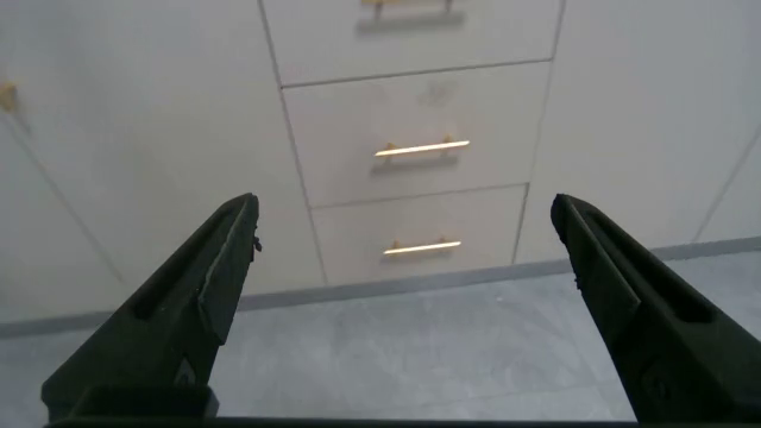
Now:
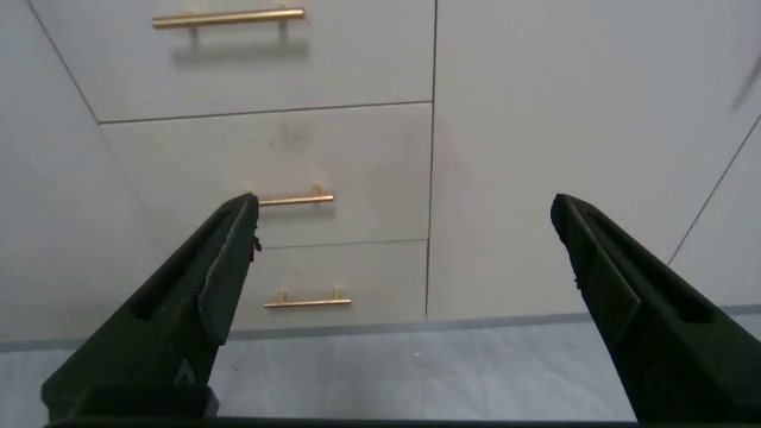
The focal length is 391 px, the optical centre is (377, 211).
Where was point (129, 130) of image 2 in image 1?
[306, 95]
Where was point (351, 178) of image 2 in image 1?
[476, 127]
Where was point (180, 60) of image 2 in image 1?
[362, 27]
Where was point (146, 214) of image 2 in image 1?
[297, 174]
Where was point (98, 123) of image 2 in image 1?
[280, 87]
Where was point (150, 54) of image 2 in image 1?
[342, 27]
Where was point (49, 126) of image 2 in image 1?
[241, 96]
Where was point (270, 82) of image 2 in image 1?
[430, 45]
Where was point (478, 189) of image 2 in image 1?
[574, 130]
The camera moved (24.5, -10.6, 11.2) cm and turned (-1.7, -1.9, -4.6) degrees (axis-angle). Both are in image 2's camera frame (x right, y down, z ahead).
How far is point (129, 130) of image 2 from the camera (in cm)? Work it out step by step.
Same point in image 1: (306, 95)
Lens distortion: small
Without the rotation = (306, 95) rotated by (1.7, 1.9, 4.6) degrees = (329, 78)
Disparity in x = 329 − 129 = 200 px
Pixels from centre = 329 − 377 = -48 px
Depth = (focal length × move right − pixels from centre × move ahead) ÷ disparity = (391 × 24.5 − (-48) × 11.2) ÷ 200 = (9579.5 − (-537.6)) ÷ 200 = 10117.1 ÷ 200 = 50.6 cm
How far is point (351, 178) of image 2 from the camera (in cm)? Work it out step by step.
Same point in image 1: (476, 127)
Lens distortion: small
Without the rotation = (476, 127) rotated by (1.7, 1.9, 4.6) degrees = (498, 123)
Disparity in x = 498 − 351 = 147 px
Pixels from centre = 498 − 377 = 121 px
Depth = (focal length × move right − pixels from centre × move ahead) ÷ disparity = (391 × 24.5 − 121 × 11.2) ÷ 147 = (9579.5 − 1355.2) ÷ 147 = 8224.3 ÷ 147 = 55.9 cm
